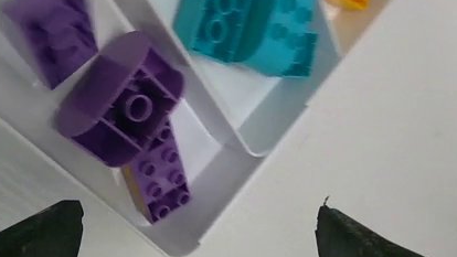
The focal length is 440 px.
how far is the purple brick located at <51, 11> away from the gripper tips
The gap is 0.107 metres.
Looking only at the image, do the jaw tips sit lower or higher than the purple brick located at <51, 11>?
The jaw tips are lower in the image.
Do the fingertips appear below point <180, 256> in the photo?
No.
